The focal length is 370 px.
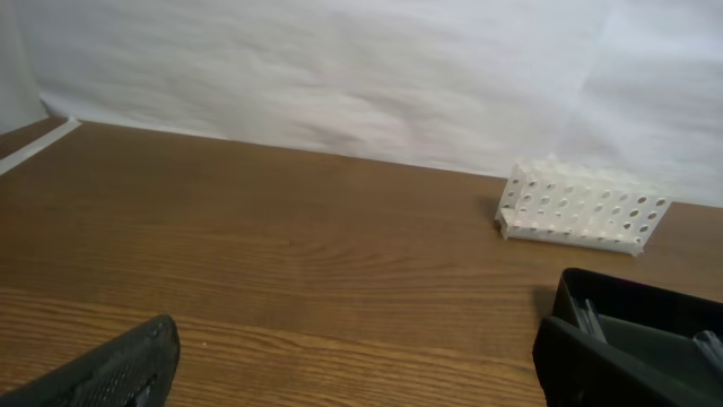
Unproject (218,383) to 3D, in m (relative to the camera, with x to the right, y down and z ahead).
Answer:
(-0.097, 0.129, 0.263)

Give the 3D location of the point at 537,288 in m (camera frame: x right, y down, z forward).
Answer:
(0.199, 0.092, 0.396)

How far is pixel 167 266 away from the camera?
0.362m

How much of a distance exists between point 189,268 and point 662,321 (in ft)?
1.522

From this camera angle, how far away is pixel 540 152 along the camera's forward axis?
2.002 ft

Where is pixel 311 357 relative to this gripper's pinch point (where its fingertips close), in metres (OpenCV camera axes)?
(-0.034, 0.086, 0.194)

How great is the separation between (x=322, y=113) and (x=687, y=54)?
0.542 metres

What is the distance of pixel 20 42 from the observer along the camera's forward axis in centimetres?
59.8

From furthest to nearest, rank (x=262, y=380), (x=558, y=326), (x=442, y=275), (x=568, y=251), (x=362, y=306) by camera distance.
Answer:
(x=568, y=251), (x=442, y=275), (x=362, y=306), (x=262, y=380), (x=558, y=326)

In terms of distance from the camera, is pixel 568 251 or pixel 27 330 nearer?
pixel 27 330

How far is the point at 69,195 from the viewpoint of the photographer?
0.451 metres

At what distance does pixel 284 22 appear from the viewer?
0.546m

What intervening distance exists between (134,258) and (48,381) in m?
0.345

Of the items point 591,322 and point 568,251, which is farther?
point 568,251

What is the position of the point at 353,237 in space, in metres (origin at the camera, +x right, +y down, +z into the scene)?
(-0.001, 0.040, 0.437)

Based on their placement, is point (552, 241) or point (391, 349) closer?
point (391, 349)

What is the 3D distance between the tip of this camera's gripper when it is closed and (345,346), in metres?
0.222

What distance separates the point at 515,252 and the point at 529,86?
10.82 inches

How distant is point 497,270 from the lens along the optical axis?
413 mm

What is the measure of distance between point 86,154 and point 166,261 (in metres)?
0.314

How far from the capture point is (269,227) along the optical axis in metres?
0.437

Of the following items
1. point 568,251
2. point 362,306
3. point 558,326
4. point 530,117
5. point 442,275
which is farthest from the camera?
point 530,117

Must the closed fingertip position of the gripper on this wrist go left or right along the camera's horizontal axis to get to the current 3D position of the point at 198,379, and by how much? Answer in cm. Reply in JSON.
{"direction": "left", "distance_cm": 11.3}

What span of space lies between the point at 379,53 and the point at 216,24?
253mm

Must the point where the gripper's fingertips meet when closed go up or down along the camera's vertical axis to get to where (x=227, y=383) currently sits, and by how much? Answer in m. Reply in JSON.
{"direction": "down", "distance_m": 0.094}

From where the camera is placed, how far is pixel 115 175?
19.76 inches

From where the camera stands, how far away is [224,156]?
0.595 metres
